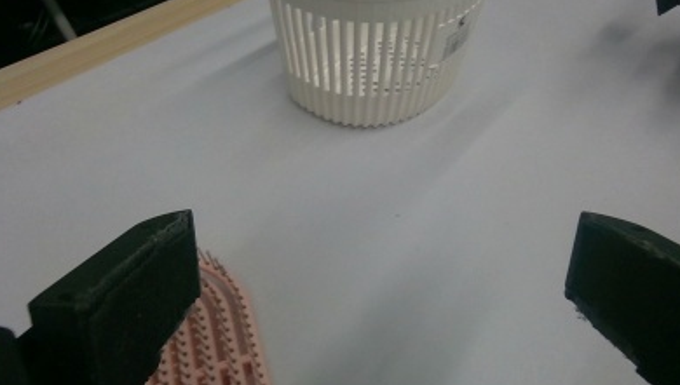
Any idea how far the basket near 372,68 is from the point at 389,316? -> 14.4 cm
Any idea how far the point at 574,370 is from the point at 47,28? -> 186.4 cm
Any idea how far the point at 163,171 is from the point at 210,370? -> 13.8 cm
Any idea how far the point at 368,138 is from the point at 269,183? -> 7.8 cm
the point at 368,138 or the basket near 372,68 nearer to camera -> the basket near 372,68
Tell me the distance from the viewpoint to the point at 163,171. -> 25.2 cm
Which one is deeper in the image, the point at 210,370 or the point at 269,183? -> the point at 269,183
